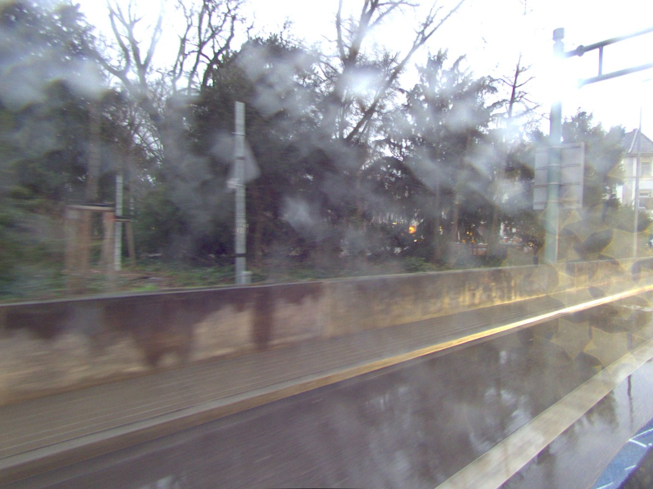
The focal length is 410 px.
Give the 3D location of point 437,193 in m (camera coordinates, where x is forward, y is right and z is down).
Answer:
(18.17, 4.93, -2.20)

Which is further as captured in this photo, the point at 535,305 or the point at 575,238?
the point at 575,238

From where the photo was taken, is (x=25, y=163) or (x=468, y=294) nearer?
(x=468, y=294)

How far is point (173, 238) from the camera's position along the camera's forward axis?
40.9ft

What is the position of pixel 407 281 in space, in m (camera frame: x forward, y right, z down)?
(6.67, 1.32, 0.58)

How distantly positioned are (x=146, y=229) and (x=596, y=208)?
1832cm

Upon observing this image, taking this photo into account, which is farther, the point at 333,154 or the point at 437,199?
the point at 437,199

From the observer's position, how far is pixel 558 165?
12.2 m

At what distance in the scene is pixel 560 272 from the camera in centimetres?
1119

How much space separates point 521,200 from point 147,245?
1698 cm

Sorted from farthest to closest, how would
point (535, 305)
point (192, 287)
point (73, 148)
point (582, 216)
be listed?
point (73, 148) → point (582, 216) → point (535, 305) → point (192, 287)

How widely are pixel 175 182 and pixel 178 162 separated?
0.46 metres

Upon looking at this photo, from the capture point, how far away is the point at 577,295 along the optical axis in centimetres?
1067

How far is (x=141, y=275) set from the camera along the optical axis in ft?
31.2

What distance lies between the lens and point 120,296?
534cm

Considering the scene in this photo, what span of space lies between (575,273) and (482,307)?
18.1ft

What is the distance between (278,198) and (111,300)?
3.91 meters

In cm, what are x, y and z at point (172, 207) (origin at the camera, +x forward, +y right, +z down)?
(1175, -451, -104)

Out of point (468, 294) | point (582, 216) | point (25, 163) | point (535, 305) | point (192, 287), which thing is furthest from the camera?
point (582, 216)

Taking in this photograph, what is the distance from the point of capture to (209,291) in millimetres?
6907

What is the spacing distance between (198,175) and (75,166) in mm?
15751

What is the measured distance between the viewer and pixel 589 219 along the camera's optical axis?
18.7 meters

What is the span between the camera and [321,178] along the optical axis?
9368 mm
